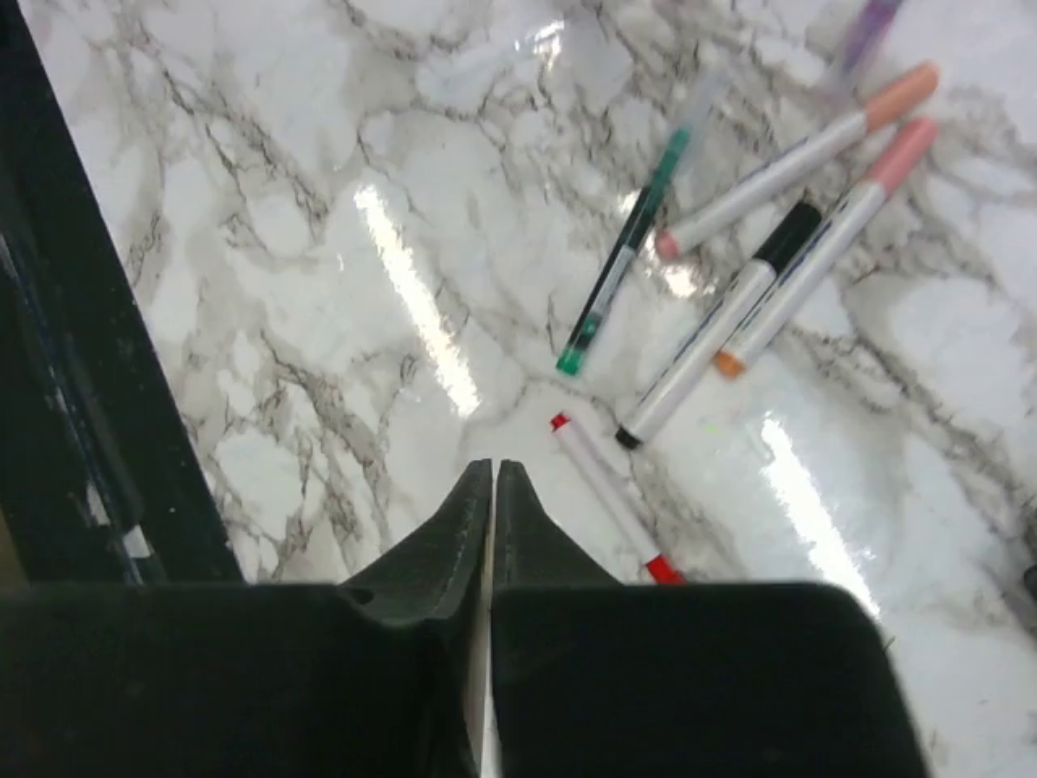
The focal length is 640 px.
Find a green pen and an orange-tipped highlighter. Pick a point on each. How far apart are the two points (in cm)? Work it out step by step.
Green pen: pixel (686, 136), depth ≈ 26.5 cm
Orange-tipped highlighter: pixel (916, 85), depth ≈ 24.4 cm
Offset across the image ≈ 8.5 cm
Depth offset = 26.5 − 24.4 = 2.1 cm
Straight-line distance = √(offset across the image² + depth offset²) = √(8.5² + 2.1²) = 8.8 cm
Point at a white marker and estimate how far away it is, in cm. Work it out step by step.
Location: (751, 284)
Edge pixels: (624, 446), (811, 206)
Span in the image = √((811 − 624)² + (446 − 206)²) = 304 px
True span ≈ 12.2 cm
Depth = focal length × true span / span in the image = 640 × 12.2 / 304 = 25.7 cm
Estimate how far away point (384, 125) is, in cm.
30.1
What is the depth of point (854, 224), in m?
0.246
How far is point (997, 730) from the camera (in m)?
0.241
